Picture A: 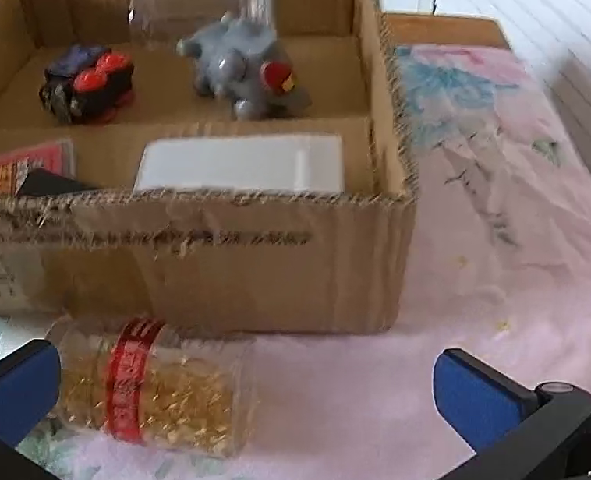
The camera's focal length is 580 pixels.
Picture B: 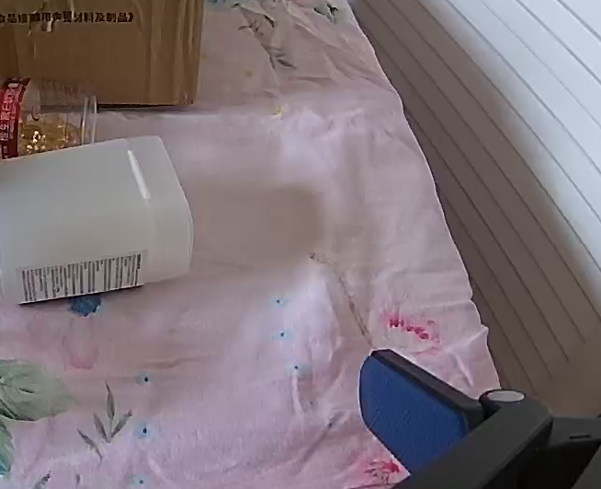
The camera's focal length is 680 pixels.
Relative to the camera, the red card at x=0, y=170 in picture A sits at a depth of 11in.
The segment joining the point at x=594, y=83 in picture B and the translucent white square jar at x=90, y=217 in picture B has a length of 14in.
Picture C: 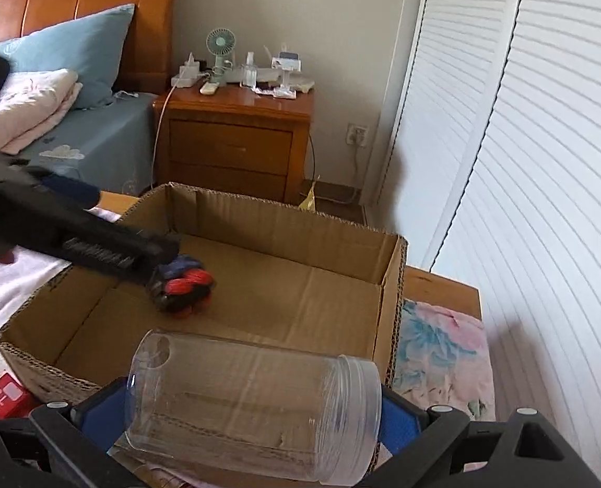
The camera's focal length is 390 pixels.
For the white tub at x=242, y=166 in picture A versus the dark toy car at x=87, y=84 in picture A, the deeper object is the dark toy car.
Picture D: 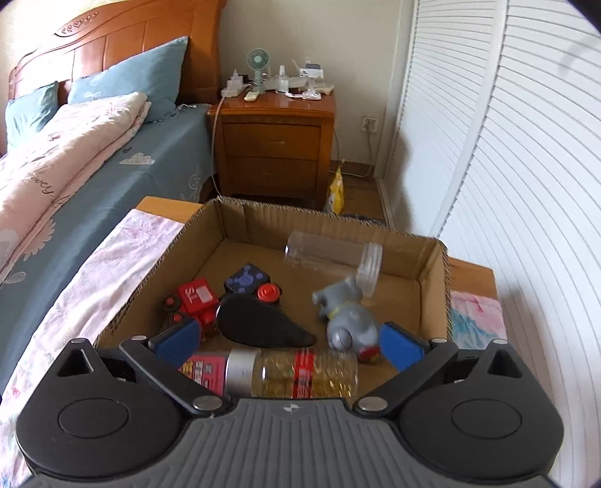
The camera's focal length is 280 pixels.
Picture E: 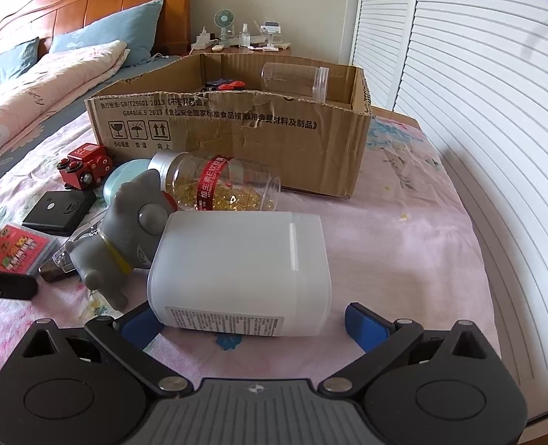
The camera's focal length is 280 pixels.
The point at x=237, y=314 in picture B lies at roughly 12in from the camera.
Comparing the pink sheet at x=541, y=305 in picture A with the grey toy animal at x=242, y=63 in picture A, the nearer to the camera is the pink sheet.
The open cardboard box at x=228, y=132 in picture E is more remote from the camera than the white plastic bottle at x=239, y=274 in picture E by 3in.
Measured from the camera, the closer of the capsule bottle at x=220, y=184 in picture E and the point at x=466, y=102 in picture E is the capsule bottle at x=220, y=184 in picture E.
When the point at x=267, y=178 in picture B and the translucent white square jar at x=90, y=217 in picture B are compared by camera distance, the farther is the point at x=267, y=178 in picture B.
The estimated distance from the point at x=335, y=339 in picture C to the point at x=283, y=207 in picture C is 5in.
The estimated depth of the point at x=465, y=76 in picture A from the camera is 15in.
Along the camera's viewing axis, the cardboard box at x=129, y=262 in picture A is 8in out.
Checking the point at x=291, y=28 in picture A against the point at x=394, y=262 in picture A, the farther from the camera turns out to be the point at x=291, y=28 in picture A.
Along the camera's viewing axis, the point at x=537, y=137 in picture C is 18in out.
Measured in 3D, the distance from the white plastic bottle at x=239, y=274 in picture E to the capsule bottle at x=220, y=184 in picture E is 3in.
